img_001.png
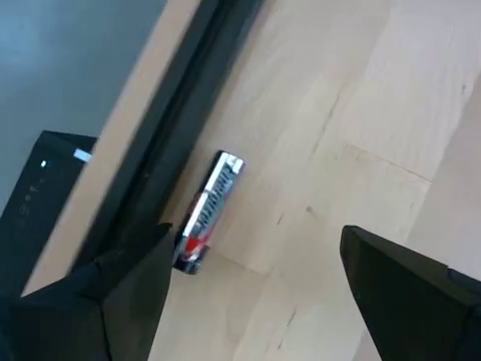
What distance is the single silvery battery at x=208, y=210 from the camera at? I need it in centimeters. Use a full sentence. The single silvery battery at x=208, y=210 sits 12.5 centimeters from the camera.
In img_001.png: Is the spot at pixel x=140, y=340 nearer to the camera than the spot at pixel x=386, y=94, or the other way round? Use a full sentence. Comparing the spot at pixel x=386, y=94 and the spot at pixel x=140, y=340, the smaller distance from the camera belongs to the spot at pixel x=140, y=340.
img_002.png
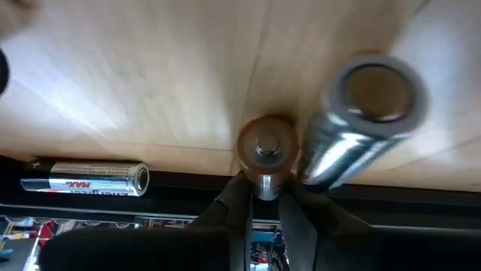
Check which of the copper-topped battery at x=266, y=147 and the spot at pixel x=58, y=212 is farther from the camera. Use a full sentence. Looking at the copper-topped battery at x=266, y=147 and the spot at pixel x=58, y=212, the one further back is the spot at pixel x=58, y=212.
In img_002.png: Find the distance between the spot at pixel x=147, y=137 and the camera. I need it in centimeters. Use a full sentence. The range from the camera to the spot at pixel x=147, y=137 is 8.0 centimeters.
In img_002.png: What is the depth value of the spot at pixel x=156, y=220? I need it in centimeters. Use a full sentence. From the lens, the spot at pixel x=156, y=220 is about 12.2 centimeters away.
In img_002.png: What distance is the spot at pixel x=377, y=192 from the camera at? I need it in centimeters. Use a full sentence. From the lens, the spot at pixel x=377, y=192 is about 12.7 centimeters away.
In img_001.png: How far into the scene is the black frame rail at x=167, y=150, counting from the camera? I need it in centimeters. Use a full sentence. From where the picture was taken, the black frame rail at x=167, y=150 is about 12.0 centimeters away.
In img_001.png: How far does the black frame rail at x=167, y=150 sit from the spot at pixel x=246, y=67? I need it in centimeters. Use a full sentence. The spot at pixel x=246, y=67 and the black frame rail at x=167, y=150 sit about 5.0 centimeters from each other.
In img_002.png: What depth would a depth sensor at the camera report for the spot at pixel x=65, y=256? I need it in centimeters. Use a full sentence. The spot at pixel x=65, y=256 lies at roughly 3.6 centimeters from the camera.
